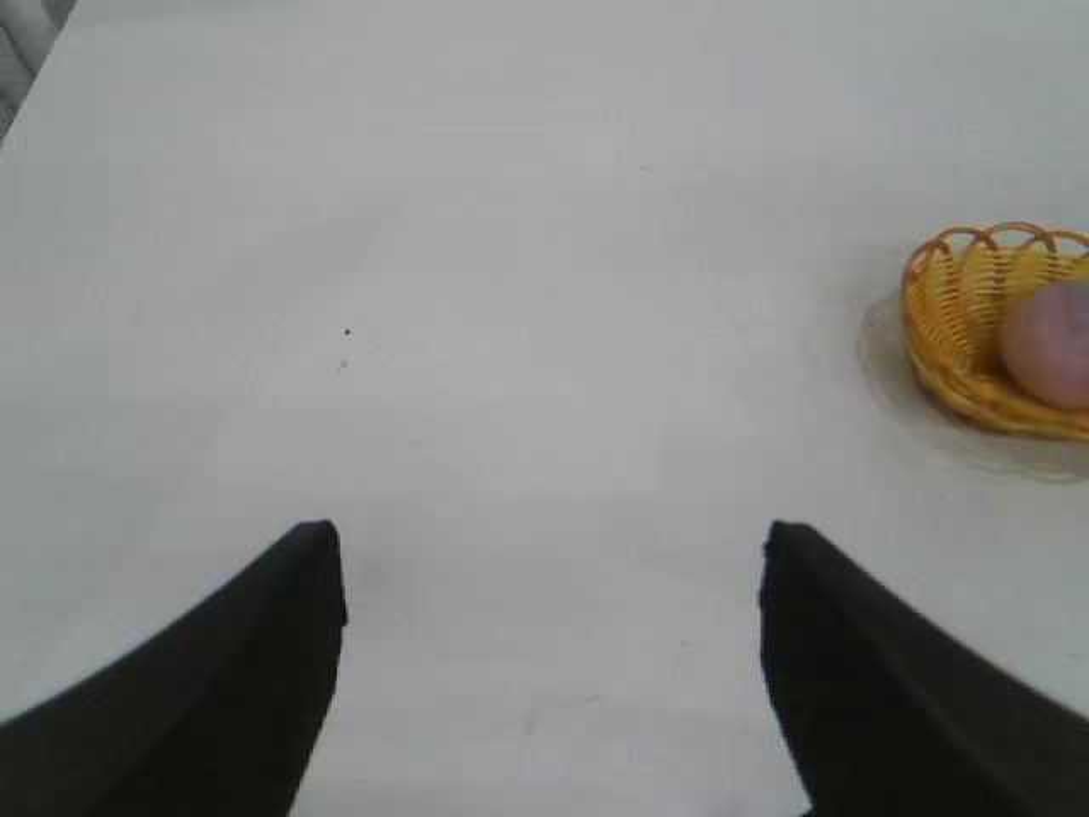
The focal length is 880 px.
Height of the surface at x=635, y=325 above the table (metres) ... 0.000
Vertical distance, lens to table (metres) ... 0.330
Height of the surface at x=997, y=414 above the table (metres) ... 0.024
